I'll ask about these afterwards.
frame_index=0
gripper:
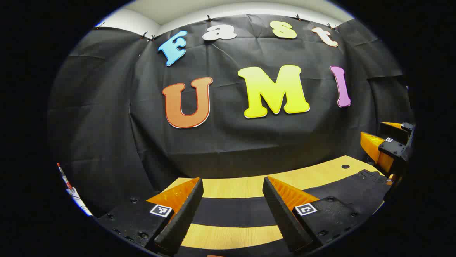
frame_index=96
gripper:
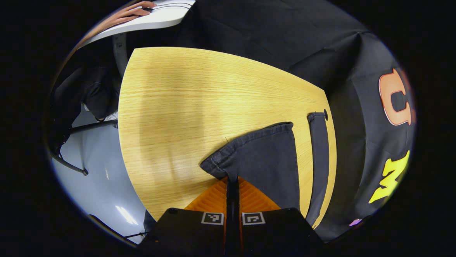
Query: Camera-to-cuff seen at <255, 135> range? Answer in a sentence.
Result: In camera coordinates, the cuff seen at <255, 135> has a depth of 18.1 cm.
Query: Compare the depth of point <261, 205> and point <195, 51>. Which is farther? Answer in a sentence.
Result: Between point <261, 205> and point <195, 51>, the more distant from the lens is point <195, 51>.
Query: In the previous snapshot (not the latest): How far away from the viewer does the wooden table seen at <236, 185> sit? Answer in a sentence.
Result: The photo places the wooden table seen at <236, 185> at a depth of 48.8 cm.
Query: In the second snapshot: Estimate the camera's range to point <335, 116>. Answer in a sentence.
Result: The distance between the lens and point <335, 116> is 42.2 cm.
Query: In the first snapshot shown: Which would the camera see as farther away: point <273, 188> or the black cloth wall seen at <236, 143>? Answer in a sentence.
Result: Of the two, point <273, 188> and the black cloth wall seen at <236, 143>, the farther is the black cloth wall seen at <236, 143>.
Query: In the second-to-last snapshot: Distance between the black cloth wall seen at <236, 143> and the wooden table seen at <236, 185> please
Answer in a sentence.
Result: The black cloth wall seen at <236, 143> and the wooden table seen at <236, 185> are 21.6 cm apart.
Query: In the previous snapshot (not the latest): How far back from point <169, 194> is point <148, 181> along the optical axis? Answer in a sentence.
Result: The distance from the camera to point <148, 181> exceeds that to point <169, 194> by 53.4 cm.
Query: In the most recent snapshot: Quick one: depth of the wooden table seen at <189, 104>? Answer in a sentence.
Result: In camera coordinates, the wooden table seen at <189, 104> has a depth of 14.7 cm.
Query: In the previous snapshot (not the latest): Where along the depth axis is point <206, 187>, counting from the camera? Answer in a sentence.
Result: Point <206, 187> appears at a camera distance of 50.2 cm.
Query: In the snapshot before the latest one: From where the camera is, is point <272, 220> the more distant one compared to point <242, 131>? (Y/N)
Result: N.
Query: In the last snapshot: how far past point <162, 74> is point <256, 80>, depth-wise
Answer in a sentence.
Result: Point <256, 80> sits deeper in the scene than point <162, 74>, by 8.2 cm.
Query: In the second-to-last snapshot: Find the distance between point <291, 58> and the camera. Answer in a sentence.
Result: Judging by eye, point <291, 58> is 48.4 cm from the camera.
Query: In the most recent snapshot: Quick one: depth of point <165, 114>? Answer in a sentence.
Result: Relative to the camera, point <165, 114> sits at a depth of 13.1 cm.
